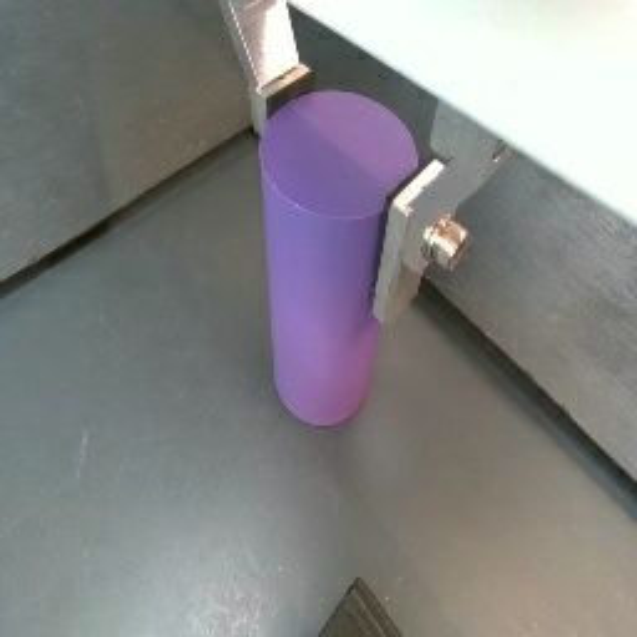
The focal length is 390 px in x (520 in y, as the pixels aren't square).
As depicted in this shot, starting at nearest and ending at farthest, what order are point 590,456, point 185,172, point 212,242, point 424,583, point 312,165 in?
point 312,165 < point 424,583 < point 590,456 < point 212,242 < point 185,172

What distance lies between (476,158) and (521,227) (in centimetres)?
12.1

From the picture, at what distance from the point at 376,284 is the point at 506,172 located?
4.54 inches

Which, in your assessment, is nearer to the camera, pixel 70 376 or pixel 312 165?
pixel 312 165

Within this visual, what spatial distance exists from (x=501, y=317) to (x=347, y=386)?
0.088 meters

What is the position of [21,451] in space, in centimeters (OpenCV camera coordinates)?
(-13.2, 4.5, 17.6)

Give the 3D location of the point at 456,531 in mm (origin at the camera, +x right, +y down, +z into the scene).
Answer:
(64, 70, 171)

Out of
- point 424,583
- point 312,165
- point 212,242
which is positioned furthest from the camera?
point 212,242

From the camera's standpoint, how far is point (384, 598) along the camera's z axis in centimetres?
15.8

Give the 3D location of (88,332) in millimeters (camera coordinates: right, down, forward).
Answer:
(-118, 4, 206)

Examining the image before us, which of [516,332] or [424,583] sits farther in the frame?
[516,332]

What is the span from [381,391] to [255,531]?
3.13 inches

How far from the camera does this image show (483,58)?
0.066 metres

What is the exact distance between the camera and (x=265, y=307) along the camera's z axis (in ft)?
0.717

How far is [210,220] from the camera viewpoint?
24.6 cm

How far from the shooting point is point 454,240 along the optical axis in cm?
11.0

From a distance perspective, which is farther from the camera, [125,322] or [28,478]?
[125,322]

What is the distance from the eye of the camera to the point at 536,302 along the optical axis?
192 mm

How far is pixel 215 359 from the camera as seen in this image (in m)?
0.203

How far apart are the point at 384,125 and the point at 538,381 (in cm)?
12.6

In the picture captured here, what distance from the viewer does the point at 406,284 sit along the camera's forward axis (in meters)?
0.133

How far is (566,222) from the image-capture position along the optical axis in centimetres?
18.7

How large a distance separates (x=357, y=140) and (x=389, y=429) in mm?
106
